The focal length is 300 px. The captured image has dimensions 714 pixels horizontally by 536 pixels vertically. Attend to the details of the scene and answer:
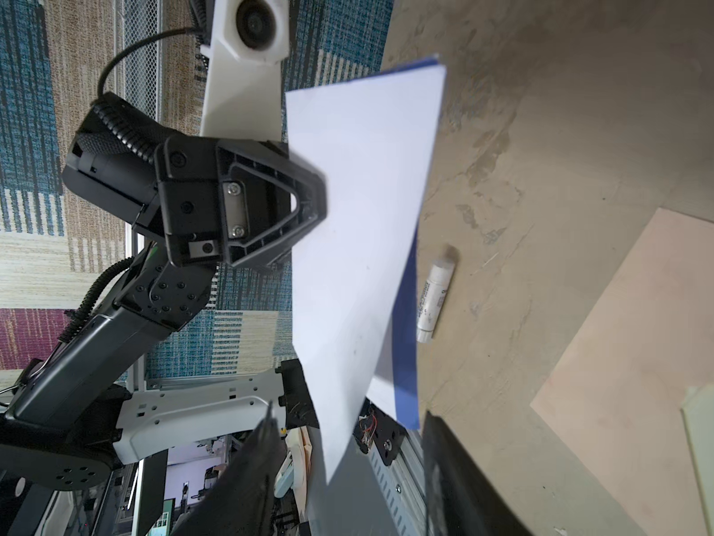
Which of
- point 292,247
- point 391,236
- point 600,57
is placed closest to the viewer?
point 391,236

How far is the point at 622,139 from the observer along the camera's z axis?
205mm

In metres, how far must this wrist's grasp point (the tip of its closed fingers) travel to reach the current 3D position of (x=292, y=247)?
0.087

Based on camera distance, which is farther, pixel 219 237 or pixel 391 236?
pixel 219 237

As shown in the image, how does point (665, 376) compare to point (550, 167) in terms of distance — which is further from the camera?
point (550, 167)

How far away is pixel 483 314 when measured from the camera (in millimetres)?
303

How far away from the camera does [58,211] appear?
50.9 cm

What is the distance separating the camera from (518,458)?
26.1cm

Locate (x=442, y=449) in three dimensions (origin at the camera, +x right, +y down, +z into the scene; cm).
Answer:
(2.2, 4.3, 7.8)

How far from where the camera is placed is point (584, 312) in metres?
0.220

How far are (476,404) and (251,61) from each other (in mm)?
325

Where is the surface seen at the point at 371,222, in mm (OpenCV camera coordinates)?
(5, -14, 99)

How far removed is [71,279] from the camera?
55.6 centimetres

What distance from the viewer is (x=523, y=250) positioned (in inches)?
10.48

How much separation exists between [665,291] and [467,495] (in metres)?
0.199

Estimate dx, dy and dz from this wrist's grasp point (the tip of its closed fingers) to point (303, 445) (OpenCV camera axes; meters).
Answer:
(-0.135, 0.371, 0.674)

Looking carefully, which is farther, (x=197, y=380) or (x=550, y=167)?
(x=197, y=380)

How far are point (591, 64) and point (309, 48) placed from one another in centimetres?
48.0

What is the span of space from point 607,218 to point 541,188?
5.7cm

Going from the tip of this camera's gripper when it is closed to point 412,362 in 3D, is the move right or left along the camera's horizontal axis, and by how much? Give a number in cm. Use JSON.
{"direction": "right", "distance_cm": 2.3}

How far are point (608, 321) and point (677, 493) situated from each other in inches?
3.59

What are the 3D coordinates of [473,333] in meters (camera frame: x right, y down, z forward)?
(0.118, 0.063, 0.312)

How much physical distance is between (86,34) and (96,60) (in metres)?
0.031

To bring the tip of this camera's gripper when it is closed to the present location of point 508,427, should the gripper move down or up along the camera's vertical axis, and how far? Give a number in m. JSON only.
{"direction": "down", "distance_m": 0.083}

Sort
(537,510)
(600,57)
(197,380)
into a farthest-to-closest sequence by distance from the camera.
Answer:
(197,380) > (537,510) > (600,57)

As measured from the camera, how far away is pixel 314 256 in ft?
0.456

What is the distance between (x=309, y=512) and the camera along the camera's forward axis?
2.404 ft
